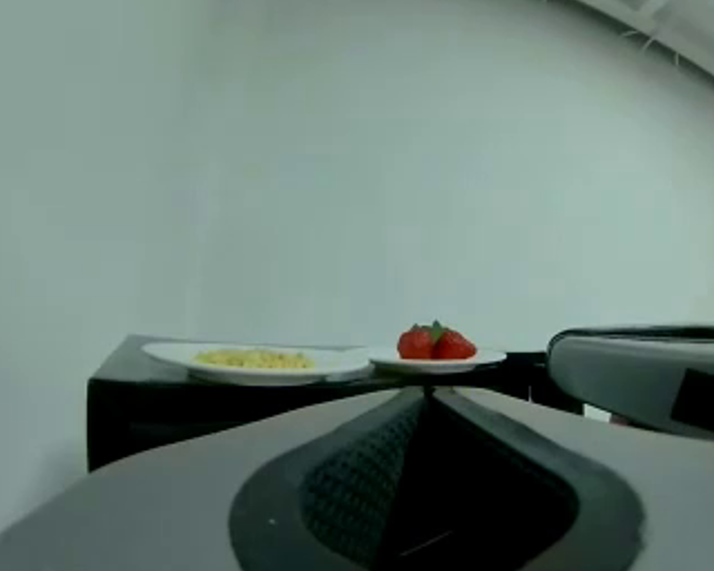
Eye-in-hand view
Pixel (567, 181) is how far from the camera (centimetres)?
Pixel (567, 181) lies at roughly 108.0 centimetres from the camera.
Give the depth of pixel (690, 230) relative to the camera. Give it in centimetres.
In this image, the depth of pixel (690, 230) is roughly 115.2 centimetres.
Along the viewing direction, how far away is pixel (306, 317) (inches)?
Relative to the camera, pixel (306, 317) sits at a depth of 37.7 inches.
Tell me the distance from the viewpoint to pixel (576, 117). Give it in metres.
The z-distance from the camera to pixel (576, 117) is 1.097 metres.
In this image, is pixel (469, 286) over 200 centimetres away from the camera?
No
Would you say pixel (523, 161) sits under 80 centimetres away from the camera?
No
